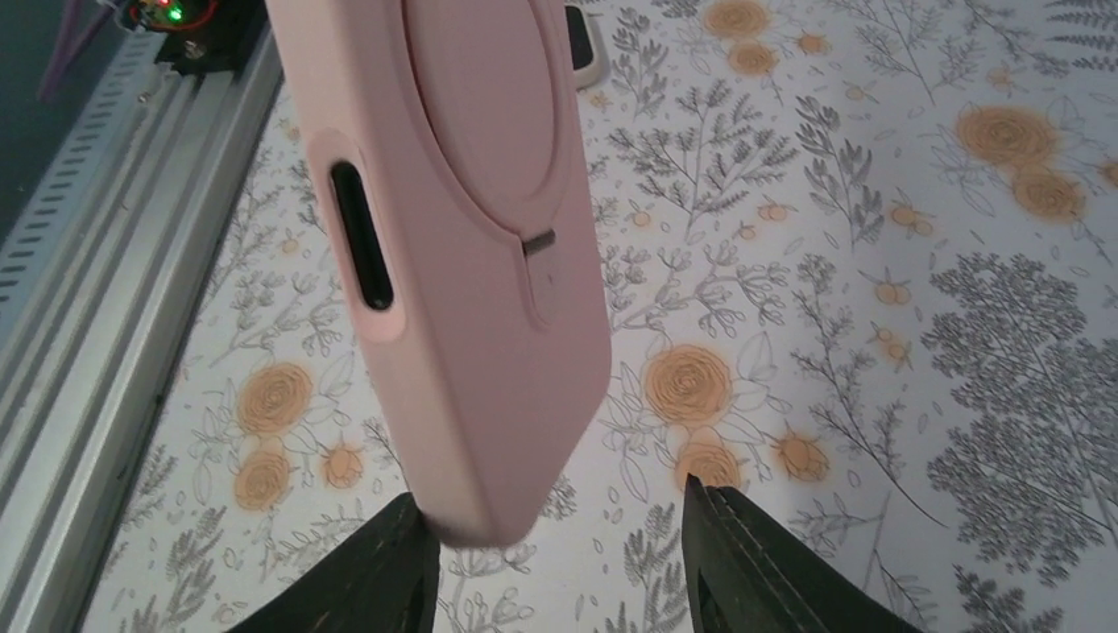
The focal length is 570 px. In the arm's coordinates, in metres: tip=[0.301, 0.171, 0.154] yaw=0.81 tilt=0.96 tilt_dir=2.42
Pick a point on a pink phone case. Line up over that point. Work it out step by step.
Pink phone case: at (433, 79)
Spot straight below the gripper: (605, 591)
Error right in the image ~ -0.015 m
Error up in the image ~ 0.051 m
Image right, in the arm's axes = (cos(yaw), sin(yaw)) = (cos(0.81), sin(0.81)) = (0.689, 0.724)
Image up, in the arm's axes = (-sin(yaw), cos(yaw)) = (-0.724, 0.689)
Move = error right * image right + error up * image up = -0.015 * (0.689, 0.724) + 0.051 * (-0.724, 0.689) = (-0.047, 0.024) m
Goal = tip + move = (0.301, 0.171) + (-0.047, 0.024) = (0.254, 0.195) m
Length of the move = sqrt((-0.047)**2 + 0.024**2) = 0.053 m
Lined up before moving (within 0.02 m)? 0.053 >= 0.02, so no
